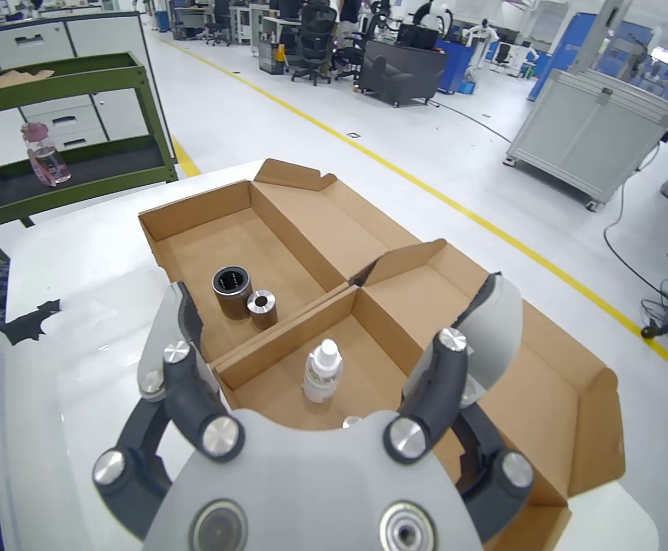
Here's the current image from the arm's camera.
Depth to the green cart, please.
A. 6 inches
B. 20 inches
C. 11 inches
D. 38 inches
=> D. 38 inches
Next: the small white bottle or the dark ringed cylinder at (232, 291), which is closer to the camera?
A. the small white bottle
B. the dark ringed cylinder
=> A. the small white bottle
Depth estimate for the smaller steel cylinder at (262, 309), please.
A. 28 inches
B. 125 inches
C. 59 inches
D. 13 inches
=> D. 13 inches
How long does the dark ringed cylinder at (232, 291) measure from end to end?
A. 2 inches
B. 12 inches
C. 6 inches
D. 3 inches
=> D. 3 inches
